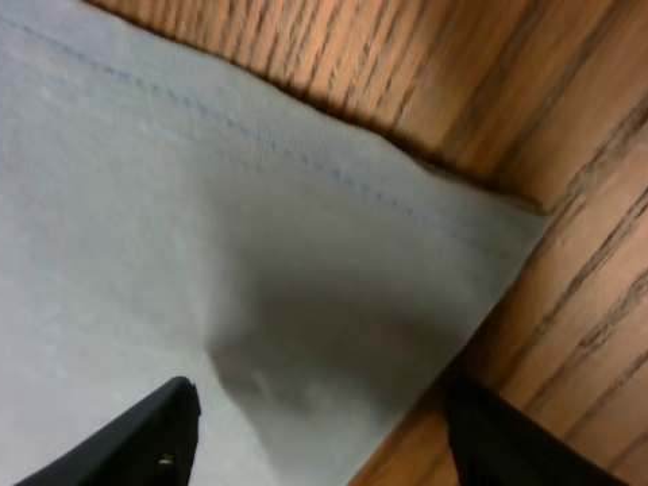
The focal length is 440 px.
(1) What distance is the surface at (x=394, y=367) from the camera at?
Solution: Around 0.096 meters.
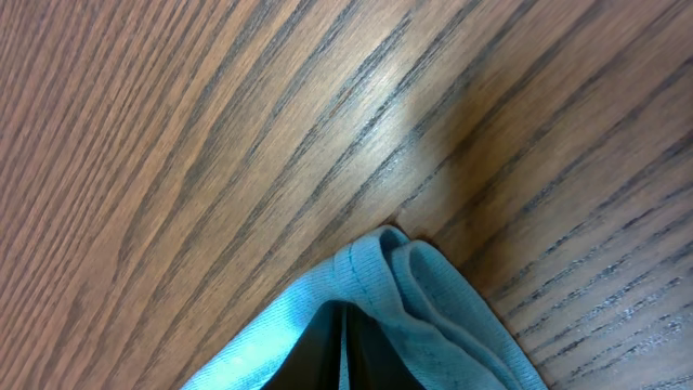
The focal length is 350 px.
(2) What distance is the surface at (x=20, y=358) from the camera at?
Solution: Around 0.152 meters.
